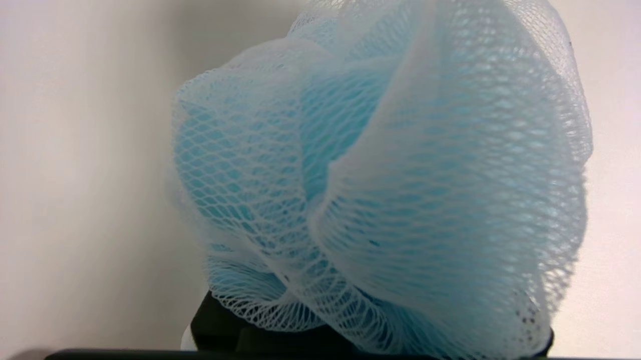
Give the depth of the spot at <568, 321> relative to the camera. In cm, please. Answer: About 18.8 cm.
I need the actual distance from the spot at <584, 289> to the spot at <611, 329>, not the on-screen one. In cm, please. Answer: About 3.0 cm.
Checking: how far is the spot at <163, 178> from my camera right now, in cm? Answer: About 16.9 cm.
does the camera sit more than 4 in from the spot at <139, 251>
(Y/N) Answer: Y.
